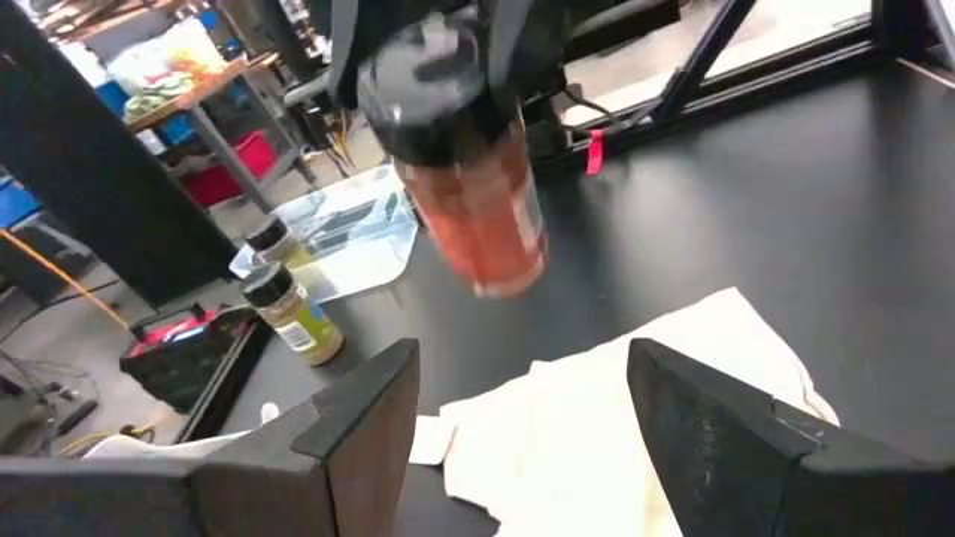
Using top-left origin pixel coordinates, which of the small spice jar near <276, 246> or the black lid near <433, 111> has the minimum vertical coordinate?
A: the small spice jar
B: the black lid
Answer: B
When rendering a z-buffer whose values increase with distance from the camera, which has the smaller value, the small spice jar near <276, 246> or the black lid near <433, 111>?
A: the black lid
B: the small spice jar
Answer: A
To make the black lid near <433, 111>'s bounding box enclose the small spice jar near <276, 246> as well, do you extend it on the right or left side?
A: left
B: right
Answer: A
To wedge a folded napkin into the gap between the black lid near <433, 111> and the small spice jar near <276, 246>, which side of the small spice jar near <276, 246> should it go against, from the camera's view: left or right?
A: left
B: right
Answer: B
